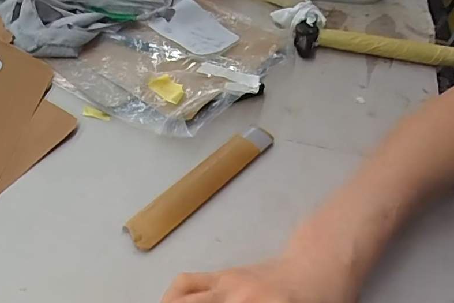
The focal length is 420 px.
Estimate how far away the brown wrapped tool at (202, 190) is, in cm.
37.0
